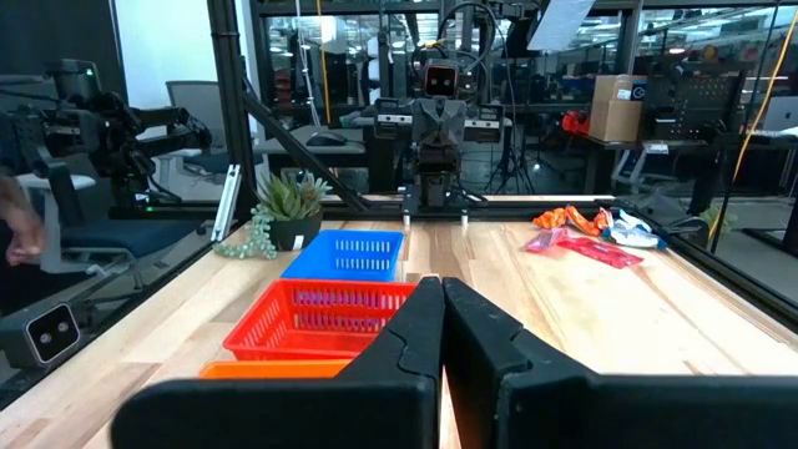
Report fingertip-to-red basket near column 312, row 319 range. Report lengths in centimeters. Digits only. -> 33.9
